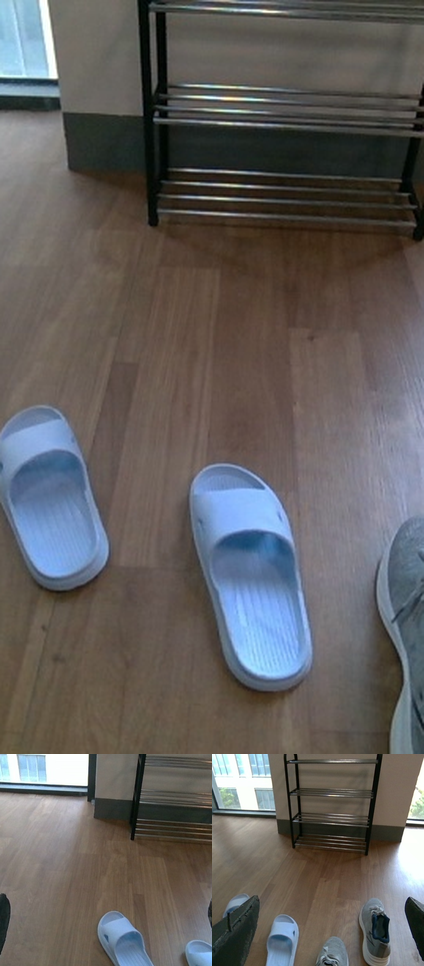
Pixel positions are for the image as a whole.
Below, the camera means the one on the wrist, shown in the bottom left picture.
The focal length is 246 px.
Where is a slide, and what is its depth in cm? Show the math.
Location: (128, 952)
Opposite edges: (113, 963), (144, 943)
Span in pixels = sqrt((144 - 113)**2 + (963 - 943)**2) = 37 px
Physical span ~ 9.5 cm
Distance from the camera = focal length * physical span / span in pixels = 246 * 9.5 / 37 = 63.2 cm
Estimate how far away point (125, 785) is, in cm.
121.8
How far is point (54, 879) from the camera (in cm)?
89.1
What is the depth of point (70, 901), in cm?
79.8
